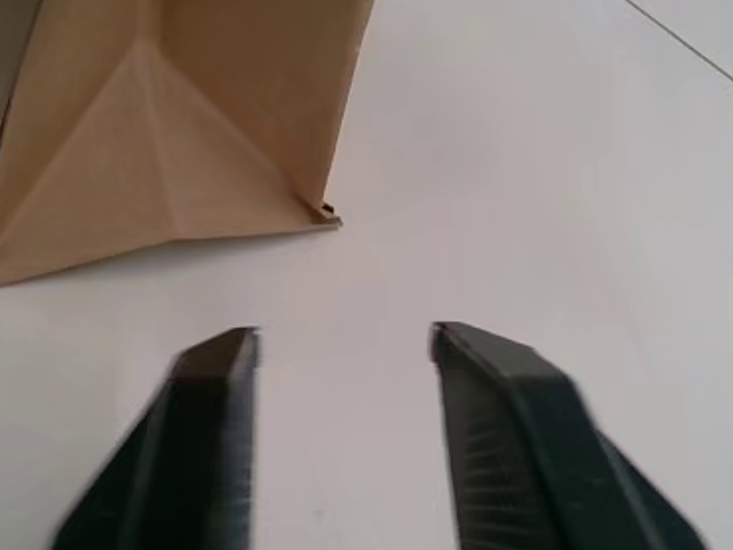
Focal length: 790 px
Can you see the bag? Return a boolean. true
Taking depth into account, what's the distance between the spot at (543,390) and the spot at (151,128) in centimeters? 18 centimeters
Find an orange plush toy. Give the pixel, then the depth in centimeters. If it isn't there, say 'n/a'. n/a
